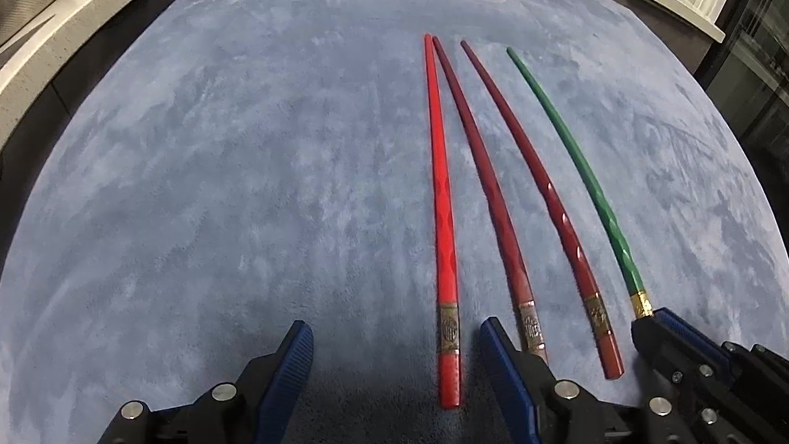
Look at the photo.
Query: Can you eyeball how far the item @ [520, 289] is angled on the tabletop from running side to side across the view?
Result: 78 degrees
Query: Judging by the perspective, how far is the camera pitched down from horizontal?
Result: 59 degrees
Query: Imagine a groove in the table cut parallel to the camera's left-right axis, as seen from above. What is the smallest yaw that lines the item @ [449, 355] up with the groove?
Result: 90 degrees
